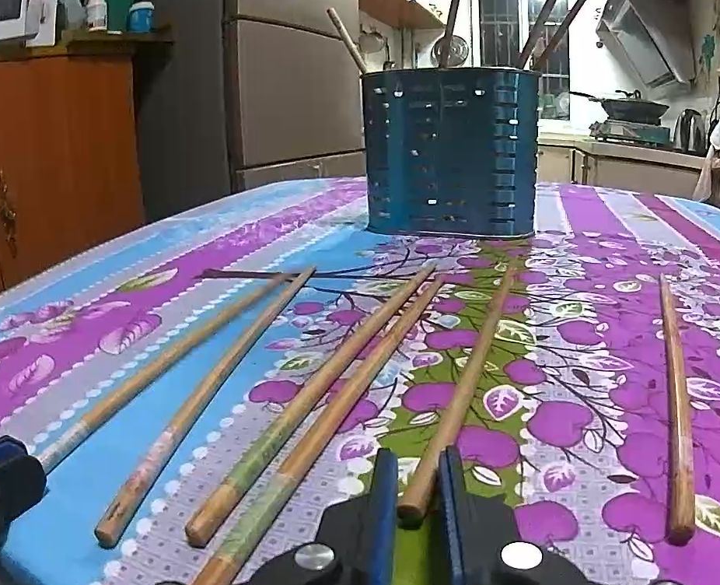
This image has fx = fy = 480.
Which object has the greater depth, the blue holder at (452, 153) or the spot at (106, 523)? blue holder at (452, 153)
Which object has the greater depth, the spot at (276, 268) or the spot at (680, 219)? spot at (680, 219)
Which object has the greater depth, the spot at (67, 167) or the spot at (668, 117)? spot at (668, 117)
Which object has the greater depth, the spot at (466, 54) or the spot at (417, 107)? spot at (466, 54)
